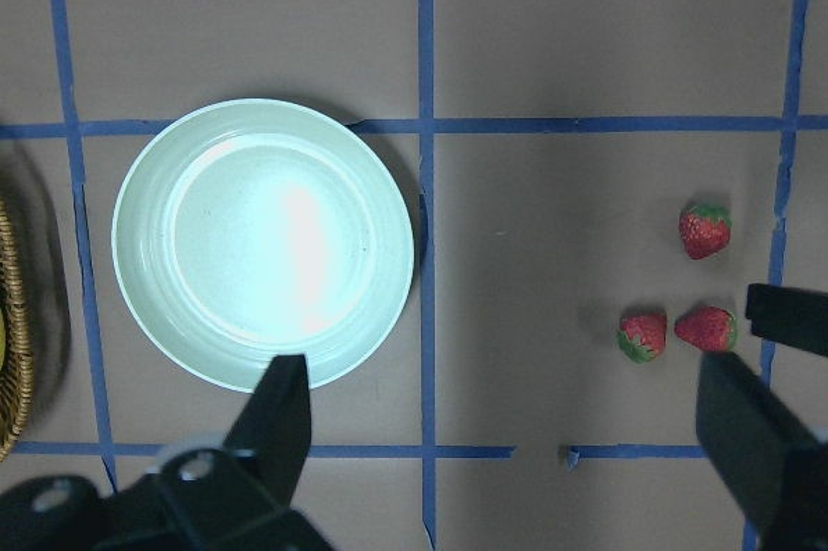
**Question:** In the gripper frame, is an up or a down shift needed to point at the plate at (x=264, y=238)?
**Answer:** down

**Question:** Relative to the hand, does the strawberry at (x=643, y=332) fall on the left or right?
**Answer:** right

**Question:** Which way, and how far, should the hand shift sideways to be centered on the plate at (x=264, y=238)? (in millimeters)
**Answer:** left by 146 mm

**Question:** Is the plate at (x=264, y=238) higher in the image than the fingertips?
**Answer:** yes

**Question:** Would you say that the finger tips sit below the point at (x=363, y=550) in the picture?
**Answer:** no

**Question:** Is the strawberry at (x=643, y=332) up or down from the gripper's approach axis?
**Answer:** down

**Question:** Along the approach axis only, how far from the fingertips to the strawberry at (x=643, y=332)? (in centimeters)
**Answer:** approx. 25.4 cm

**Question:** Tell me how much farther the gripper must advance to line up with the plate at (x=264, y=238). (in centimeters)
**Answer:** approx. 27.5 cm

